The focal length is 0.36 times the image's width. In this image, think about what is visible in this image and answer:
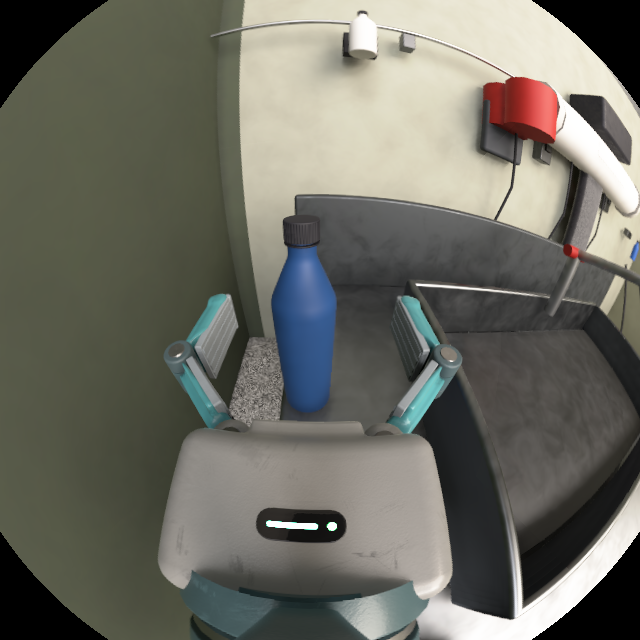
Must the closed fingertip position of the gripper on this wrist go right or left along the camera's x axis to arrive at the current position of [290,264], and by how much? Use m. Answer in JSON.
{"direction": "left", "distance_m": 0.024}

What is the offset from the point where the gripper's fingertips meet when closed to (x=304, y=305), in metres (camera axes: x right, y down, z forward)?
(-0.011, -0.008, 0.082)

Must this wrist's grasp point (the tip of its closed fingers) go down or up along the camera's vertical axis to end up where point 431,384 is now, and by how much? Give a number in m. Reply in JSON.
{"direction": "down", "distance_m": 0.031}

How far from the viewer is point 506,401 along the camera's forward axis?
31.9 centimetres

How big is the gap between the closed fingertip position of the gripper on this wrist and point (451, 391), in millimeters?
226

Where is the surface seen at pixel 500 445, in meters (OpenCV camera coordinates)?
(0.295, 0.205, 0.256)

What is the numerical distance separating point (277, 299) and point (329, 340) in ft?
0.25

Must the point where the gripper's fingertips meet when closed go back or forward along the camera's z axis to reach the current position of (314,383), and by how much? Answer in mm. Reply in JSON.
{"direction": "forward", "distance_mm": 156}

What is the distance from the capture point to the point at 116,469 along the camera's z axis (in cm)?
34.0

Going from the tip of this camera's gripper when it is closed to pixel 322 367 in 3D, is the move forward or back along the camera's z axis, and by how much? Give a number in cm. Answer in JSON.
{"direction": "forward", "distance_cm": 14.4}

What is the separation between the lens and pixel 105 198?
330mm

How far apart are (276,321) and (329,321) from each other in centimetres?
5.6

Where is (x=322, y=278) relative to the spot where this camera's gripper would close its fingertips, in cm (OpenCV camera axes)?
(0.6, -3.5, 8.6)

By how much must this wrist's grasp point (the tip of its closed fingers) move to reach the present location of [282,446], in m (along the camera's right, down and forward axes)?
(-0.005, 0.037, -0.086)

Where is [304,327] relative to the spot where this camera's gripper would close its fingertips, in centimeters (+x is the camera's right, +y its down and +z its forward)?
(-1.1, 1.3, 9.2)

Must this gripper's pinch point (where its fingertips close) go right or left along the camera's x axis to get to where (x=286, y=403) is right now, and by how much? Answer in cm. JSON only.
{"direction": "left", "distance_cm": 5.1}

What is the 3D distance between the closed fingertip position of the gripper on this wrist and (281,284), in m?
0.10

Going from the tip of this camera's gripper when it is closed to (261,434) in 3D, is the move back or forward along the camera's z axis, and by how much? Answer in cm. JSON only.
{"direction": "back", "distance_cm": 8.0}

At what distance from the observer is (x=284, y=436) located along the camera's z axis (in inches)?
2.19

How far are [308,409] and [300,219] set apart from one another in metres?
0.27
